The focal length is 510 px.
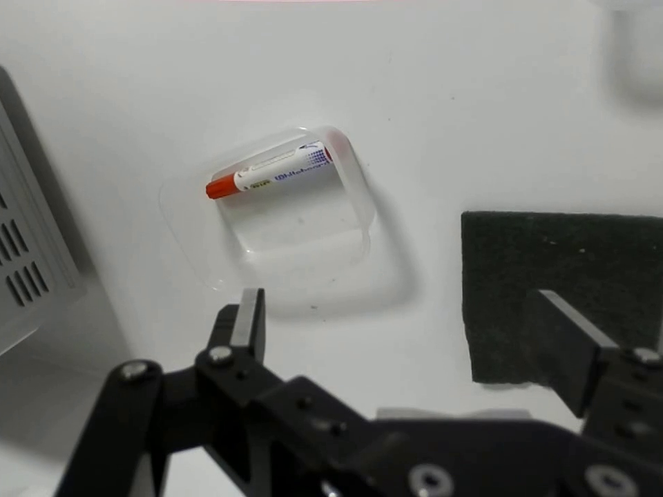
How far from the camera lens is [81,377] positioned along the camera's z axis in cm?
70.4

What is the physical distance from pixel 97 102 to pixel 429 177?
1.014ft

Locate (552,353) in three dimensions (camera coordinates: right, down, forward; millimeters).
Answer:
(64, 31, 151)

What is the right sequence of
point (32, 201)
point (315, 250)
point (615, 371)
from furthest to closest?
point (32, 201)
point (315, 250)
point (615, 371)

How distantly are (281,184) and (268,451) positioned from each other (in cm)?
33.1

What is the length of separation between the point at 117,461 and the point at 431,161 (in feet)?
0.99

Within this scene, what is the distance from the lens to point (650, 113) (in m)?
0.29

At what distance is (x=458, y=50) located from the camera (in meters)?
0.31

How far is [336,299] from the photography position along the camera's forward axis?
1.467 ft

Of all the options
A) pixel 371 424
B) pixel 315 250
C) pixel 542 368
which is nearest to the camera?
pixel 371 424

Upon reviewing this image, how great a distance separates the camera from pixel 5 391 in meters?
0.71

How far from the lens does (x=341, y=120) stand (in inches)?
14.29

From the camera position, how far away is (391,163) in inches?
14.33

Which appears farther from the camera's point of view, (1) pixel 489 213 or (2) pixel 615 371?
(1) pixel 489 213

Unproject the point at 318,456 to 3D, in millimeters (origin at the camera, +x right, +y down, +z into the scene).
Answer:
(-2, 34, 83)

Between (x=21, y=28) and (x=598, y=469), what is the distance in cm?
54.2

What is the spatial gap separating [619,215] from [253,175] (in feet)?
0.83

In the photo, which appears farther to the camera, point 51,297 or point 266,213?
point 51,297

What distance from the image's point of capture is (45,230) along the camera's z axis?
0.53 metres

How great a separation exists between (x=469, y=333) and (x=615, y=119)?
0.17 m

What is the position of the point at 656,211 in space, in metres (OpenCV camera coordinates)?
(0.193, -0.022, 0.311)

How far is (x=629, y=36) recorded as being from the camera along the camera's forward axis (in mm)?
276
